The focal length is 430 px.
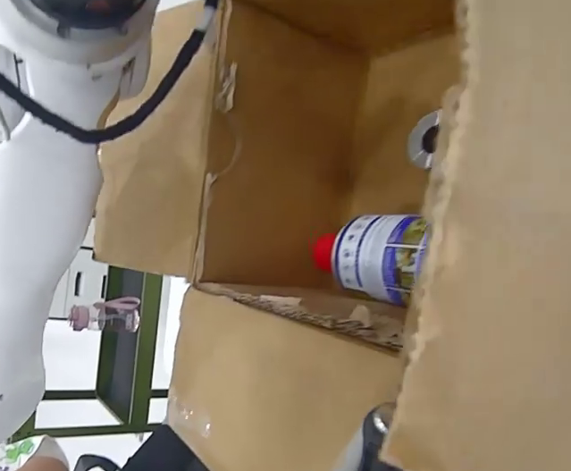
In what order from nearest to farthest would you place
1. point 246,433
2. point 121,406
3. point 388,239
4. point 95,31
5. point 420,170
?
point 95,31, point 246,433, point 388,239, point 420,170, point 121,406

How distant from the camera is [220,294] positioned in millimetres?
305

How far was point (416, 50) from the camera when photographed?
40.2 cm

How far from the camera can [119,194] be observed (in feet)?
1.27

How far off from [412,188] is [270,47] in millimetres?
168

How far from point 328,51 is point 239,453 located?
1.159 ft

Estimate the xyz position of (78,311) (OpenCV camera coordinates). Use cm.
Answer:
(-58.2, 20.7, 110.1)

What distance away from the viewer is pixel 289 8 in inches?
14.47

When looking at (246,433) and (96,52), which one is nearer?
(96,52)

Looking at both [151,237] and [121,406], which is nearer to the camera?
[151,237]

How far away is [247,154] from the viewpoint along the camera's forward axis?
0.39 m

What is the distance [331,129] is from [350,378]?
11.34 inches

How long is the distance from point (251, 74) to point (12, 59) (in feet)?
0.73

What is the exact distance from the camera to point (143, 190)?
378mm

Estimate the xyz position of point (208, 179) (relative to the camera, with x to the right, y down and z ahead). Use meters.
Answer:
(-0.065, -0.047, 0.360)

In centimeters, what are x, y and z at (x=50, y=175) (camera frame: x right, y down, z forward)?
(-14.1, -3.9, 24.0)

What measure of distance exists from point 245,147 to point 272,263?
10.6 centimetres

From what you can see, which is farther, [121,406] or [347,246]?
[121,406]

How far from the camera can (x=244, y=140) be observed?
1.254 ft

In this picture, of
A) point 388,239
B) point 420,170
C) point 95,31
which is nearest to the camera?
point 95,31

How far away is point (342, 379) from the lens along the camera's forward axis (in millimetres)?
209

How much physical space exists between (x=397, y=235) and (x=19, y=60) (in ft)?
0.81

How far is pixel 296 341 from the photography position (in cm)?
23.7
